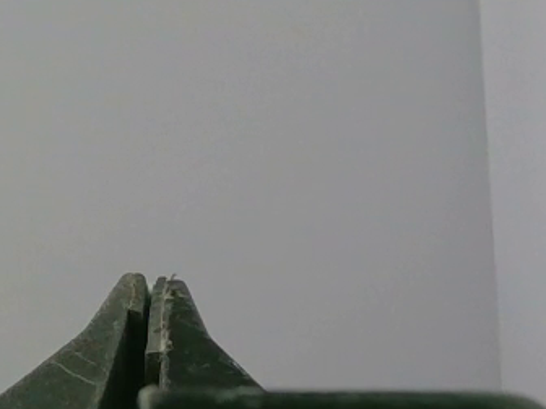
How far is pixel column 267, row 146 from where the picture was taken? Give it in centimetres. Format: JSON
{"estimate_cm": 68.1}
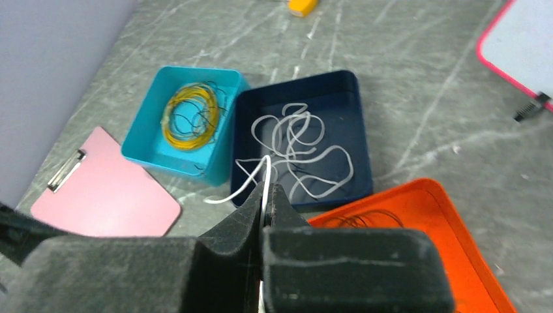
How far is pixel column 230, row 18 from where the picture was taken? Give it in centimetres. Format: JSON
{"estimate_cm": 59.3}
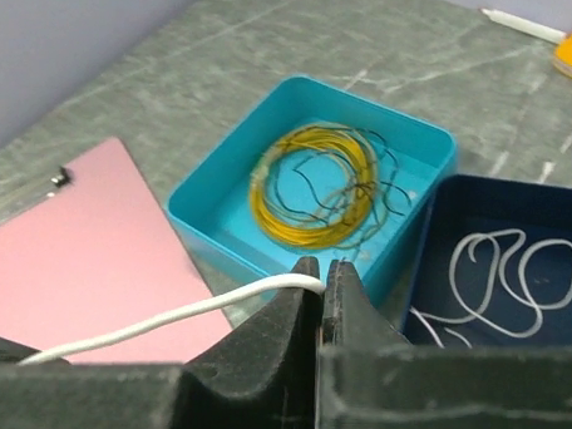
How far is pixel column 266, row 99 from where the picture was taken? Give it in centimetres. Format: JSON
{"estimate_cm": 50.4}
